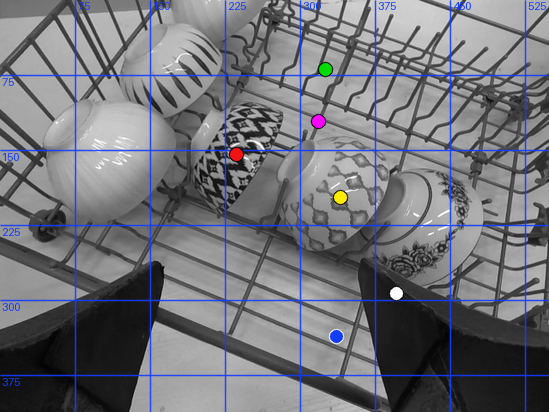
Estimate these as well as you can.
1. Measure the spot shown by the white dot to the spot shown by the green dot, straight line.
15.7 in
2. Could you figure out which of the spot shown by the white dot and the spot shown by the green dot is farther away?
The spot shown by the green dot
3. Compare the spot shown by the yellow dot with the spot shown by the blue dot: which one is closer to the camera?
The spot shown by the yellow dot
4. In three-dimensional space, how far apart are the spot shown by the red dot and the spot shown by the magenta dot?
6.5 in
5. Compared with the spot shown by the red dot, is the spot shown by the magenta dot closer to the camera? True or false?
False
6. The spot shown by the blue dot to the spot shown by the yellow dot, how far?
5.8 in
